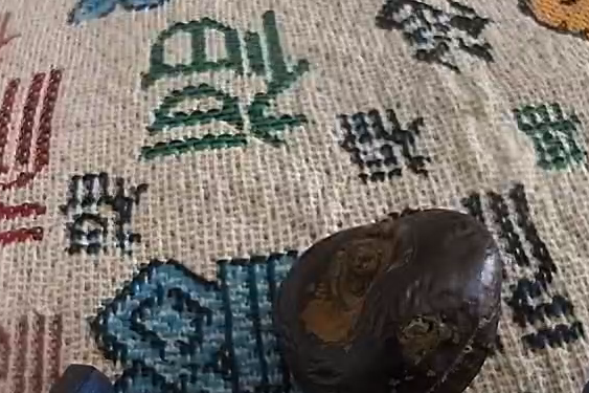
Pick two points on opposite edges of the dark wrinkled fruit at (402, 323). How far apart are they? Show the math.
True size ≈ 3.8 cm
Endpoints: (282, 361), (501, 292)
Size in the image = √((501 − 282)² + (361 − 292)²) = 230 px
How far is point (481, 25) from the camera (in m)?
0.187
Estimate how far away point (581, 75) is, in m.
0.171
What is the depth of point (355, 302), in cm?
10.1
